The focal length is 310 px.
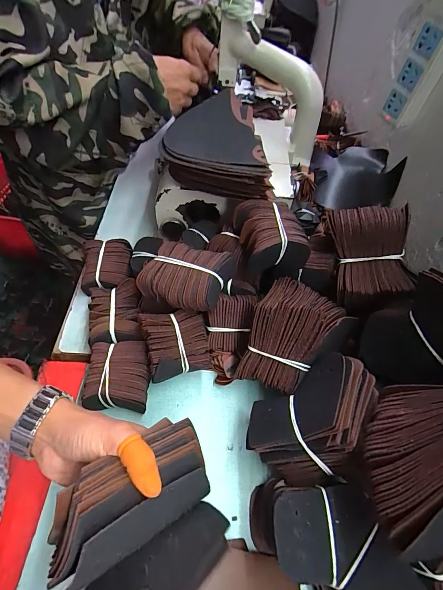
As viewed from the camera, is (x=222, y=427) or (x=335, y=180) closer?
(x=222, y=427)

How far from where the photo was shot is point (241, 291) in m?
0.457

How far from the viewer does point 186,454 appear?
0.895 ft

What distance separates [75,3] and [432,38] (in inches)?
19.77

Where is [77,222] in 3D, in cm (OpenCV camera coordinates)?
(-33.1, -16.7, 72.2)

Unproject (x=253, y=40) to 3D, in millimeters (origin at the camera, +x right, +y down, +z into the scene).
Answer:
(53, -424, 522)

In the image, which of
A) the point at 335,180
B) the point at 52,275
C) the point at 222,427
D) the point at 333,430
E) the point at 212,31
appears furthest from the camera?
the point at 52,275

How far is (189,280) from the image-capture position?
384 millimetres

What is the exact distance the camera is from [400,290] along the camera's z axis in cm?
38.3

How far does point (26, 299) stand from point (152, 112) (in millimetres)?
1240

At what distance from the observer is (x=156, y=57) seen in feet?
1.629

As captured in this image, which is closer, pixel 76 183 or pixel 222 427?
pixel 222 427

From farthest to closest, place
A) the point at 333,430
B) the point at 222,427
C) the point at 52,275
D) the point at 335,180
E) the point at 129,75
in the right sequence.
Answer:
the point at 52,275 > the point at 335,180 > the point at 129,75 > the point at 222,427 > the point at 333,430

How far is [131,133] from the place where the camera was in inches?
20.62

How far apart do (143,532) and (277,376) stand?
20.7cm

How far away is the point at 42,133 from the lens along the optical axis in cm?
48.8

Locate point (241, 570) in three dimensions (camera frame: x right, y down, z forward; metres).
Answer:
(0.020, 0.282, 0.321)

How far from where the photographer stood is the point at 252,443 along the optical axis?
1.085ft

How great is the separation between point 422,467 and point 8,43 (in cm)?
63.6

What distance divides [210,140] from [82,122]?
0.202m

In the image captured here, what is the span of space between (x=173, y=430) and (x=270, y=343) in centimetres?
15.6

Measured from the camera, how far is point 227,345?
0.437 meters
